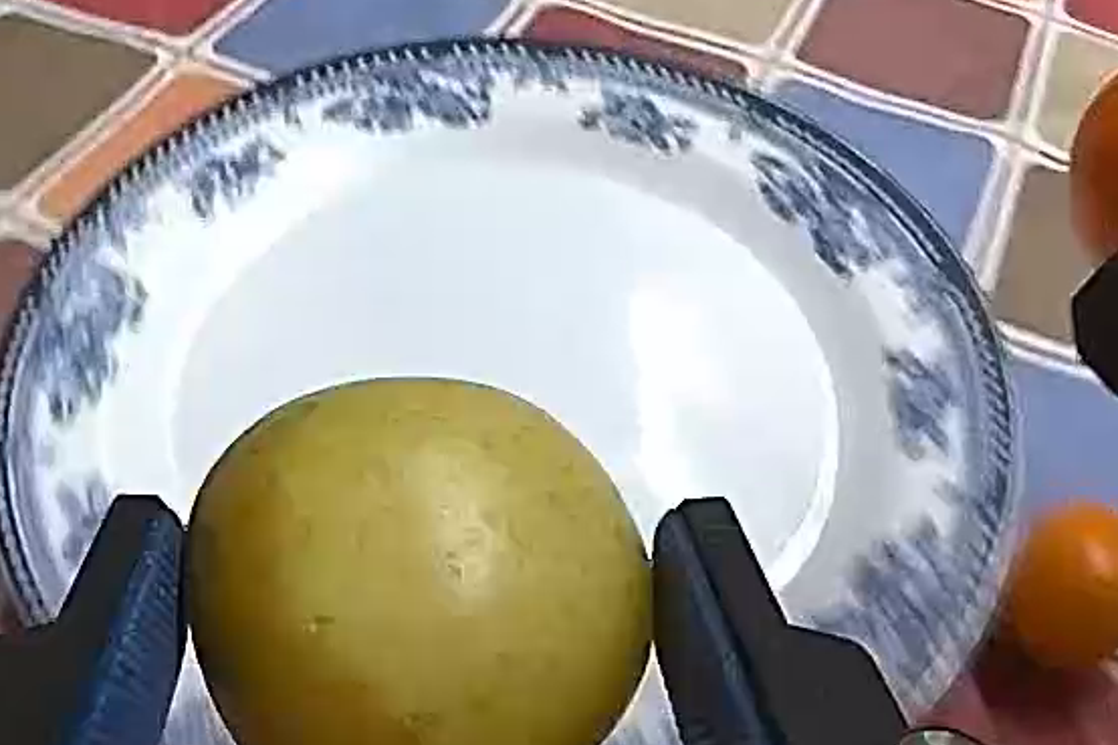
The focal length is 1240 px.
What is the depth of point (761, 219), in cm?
29.7
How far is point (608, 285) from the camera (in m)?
0.289
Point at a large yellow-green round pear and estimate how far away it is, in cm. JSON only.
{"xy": [414, 566], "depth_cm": 10.2}
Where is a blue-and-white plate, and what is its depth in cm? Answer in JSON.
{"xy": [638, 247], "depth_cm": 29.8}
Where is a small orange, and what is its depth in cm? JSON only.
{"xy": [1076, 592], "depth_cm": 20.0}
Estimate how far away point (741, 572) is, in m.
0.101
